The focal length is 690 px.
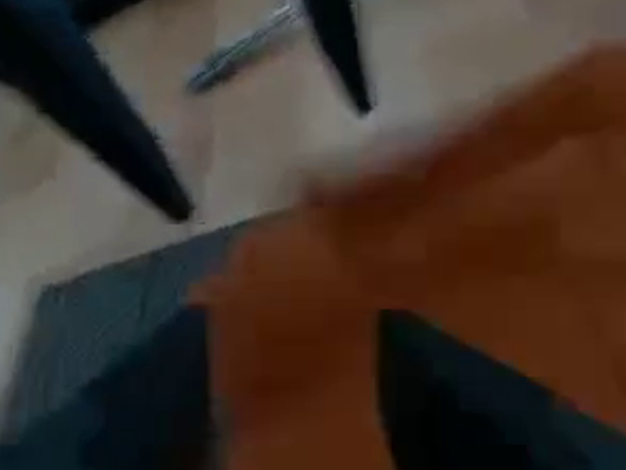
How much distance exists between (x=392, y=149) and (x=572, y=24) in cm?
7.9

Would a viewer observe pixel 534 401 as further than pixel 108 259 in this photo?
No

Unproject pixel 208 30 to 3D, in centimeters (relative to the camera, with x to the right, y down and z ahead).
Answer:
(-6.1, -11.9, 39.2)

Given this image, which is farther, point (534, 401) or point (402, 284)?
point (402, 284)

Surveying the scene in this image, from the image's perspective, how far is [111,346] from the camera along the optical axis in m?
0.23

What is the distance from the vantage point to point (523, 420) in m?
0.07

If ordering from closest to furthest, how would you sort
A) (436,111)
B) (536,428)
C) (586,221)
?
(536,428) → (586,221) → (436,111)

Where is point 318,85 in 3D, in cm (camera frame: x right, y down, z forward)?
(0.1, -6.5, 29.8)

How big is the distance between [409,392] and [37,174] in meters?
0.32

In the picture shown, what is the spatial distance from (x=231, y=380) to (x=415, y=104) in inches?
5.03

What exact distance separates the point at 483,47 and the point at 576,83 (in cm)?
6.2

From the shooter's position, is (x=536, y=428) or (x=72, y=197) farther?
(x=72, y=197)

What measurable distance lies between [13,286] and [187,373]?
0.24 m

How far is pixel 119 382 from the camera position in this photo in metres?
0.07

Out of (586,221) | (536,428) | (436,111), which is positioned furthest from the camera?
(436,111)

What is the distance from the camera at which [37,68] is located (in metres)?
0.13

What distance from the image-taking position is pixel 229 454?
0.18m

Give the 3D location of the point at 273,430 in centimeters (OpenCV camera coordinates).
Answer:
(-1.1, 5.0, 17.7)

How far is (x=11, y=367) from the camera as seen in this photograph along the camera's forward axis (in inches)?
9.90

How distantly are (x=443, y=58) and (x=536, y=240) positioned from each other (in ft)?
0.37

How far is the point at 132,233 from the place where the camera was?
27.8 cm

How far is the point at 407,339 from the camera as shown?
93 millimetres

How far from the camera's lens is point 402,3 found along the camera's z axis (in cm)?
31.7
